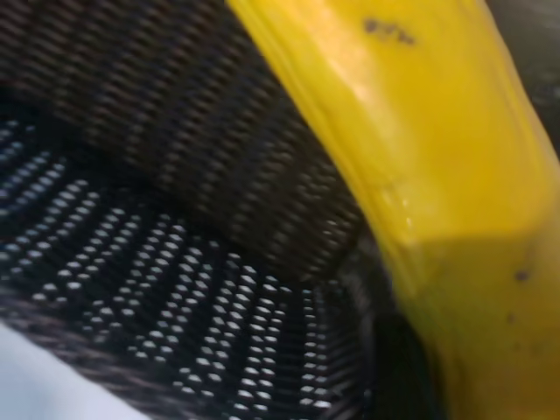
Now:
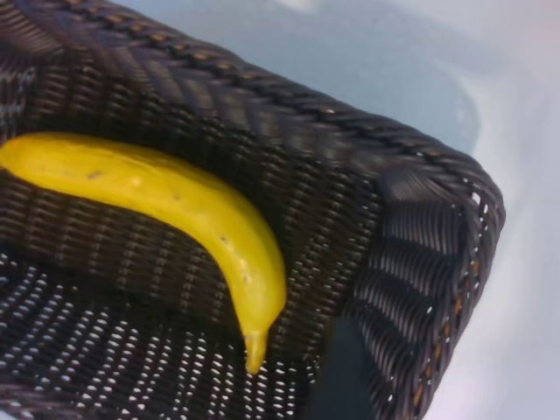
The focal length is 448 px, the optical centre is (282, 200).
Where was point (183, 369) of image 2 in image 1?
[144, 255]
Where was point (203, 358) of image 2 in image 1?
[175, 248]
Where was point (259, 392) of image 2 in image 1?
[237, 305]
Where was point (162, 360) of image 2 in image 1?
[120, 238]
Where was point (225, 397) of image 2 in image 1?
[192, 301]
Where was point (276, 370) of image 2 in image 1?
[265, 285]
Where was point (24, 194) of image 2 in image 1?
out of view
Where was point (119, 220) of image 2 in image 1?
[100, 53]
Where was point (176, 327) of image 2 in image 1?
[149, 203]
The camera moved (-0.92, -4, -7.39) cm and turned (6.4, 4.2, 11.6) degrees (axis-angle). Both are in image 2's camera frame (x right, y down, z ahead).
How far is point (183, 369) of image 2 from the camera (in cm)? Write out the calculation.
Match in image 1: (144, 255)
Lens distortion: small
With the camera's turn undone = (144, 255) rotated by (-6.4, -4.2, -11.6) degrees = (123, 340)
Shift in x = 123 - 183 = -60 px
Pixels from centre = 123 - 282 = -159 px
Depth = (focal length * move right - pixels from centre * move ahead) / shift = (448 * (-0.92) - (-159) * (-7.39)) / (-60) = (-412.16 - 1175.01) / (-60) = -1587.17 / (-60) = 26.5 cm
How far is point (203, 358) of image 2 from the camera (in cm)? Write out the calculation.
Match in image 1: (175, 248)
Lens distortion: small
With the camera's turn undone = (175, 248) rotated by (-6.4, -4.2, -11.6) degrees = (155, 326)
Shift in x = 155 - 203 = -48 px
Pixels from centre = 155 - 282 = -127 px
Depth = (focal length * move right - pixels from centre * move ahead) / shift = (448 * (-0.92) - (-127) * (-7.39)) / (-48) = (-412.16 - 938.53) / (-48) = -1350.69 / (-48) = 28.1 cm
